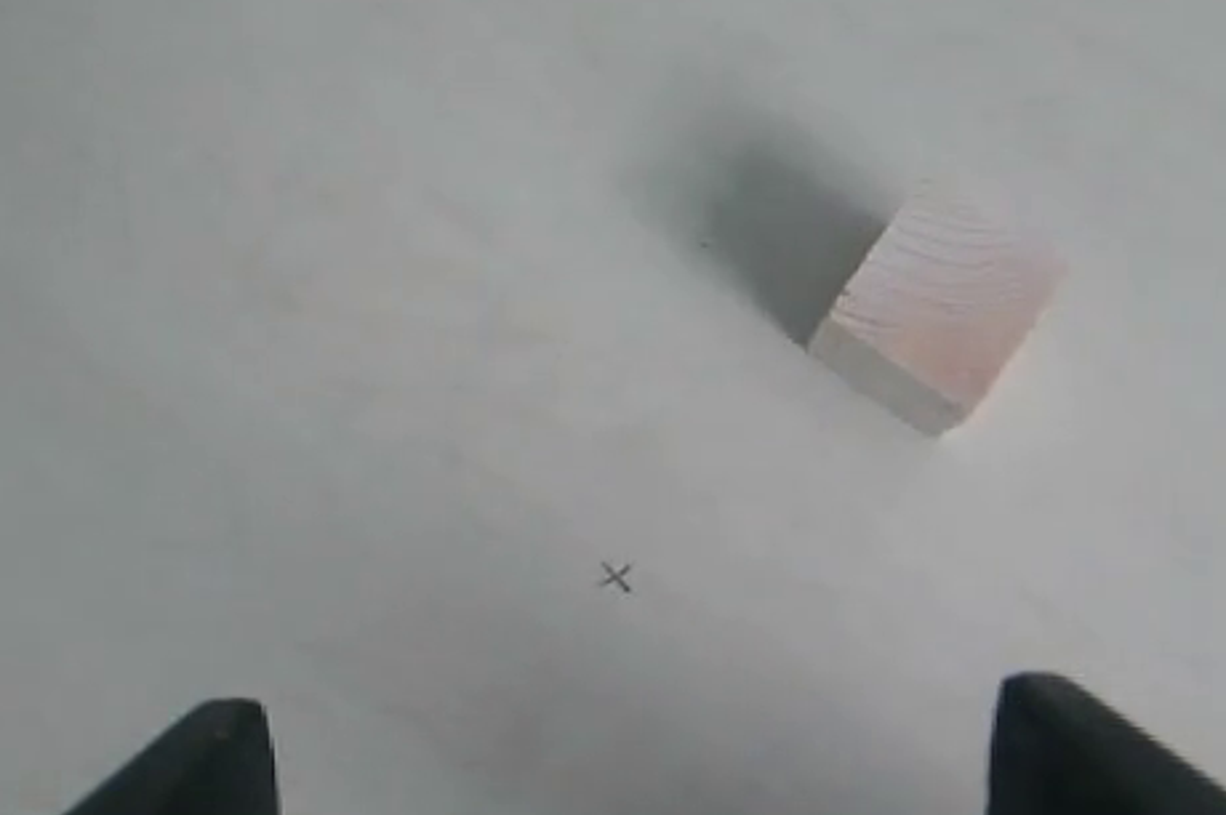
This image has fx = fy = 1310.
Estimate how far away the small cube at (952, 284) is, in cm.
30.4
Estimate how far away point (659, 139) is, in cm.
33.6
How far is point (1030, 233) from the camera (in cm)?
32.8
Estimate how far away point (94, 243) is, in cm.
33.8
